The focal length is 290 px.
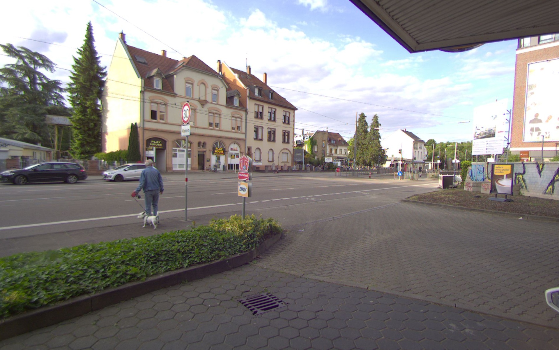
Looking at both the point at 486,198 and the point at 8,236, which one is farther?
the point at 486,198

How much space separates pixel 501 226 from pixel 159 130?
34.3m

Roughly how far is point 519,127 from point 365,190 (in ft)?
83.9

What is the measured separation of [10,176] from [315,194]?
19849 mm

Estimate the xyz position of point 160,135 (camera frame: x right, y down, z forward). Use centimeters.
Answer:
(-1453, -483, 3440)

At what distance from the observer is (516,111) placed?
32.7 meters

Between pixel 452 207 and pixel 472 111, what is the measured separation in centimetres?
1171

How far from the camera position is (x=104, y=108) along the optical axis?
3906 centimetres

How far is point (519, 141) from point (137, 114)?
43.3 meters

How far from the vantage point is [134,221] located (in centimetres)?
781

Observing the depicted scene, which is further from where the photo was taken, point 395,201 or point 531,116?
point 531,116

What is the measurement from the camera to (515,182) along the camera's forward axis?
54.2 feet

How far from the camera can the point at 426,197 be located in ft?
42.8

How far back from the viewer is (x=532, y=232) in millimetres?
6796

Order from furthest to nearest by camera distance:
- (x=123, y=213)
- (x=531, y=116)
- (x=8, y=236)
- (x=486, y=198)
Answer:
1. (x=531, y=116)
2. (x=486, y=198)
3. (x=123, y=213)
4. (x=8, y=236)

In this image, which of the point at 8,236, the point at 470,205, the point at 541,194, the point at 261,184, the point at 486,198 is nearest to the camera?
the point at 8,236

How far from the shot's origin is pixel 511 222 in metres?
7.90

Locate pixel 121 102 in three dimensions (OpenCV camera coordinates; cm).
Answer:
(-1971, -881, 3530)

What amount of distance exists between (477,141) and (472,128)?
1.10m

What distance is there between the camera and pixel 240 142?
44.1m

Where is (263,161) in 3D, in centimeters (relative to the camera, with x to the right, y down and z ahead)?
(-314, -252, 4810)

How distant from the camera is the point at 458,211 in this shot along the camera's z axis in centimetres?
996

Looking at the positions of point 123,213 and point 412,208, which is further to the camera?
point 412,208
